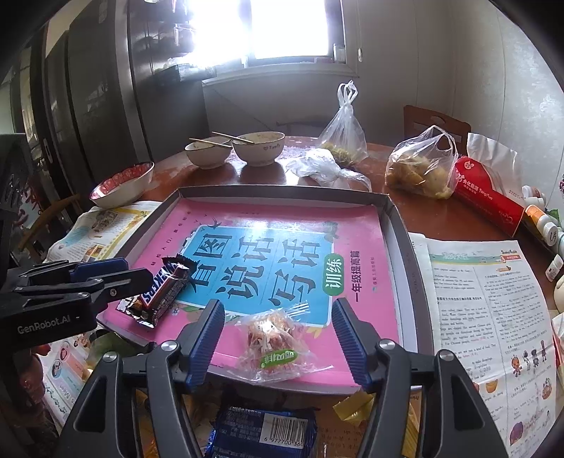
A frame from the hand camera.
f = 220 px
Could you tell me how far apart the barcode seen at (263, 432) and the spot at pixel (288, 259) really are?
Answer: ~15.7 cm
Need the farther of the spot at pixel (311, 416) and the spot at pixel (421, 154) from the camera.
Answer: the spot at pixel (421, 154)
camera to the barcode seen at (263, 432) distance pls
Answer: ~9.4 cm
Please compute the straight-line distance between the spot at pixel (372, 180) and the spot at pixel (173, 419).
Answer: ~42.4 cm
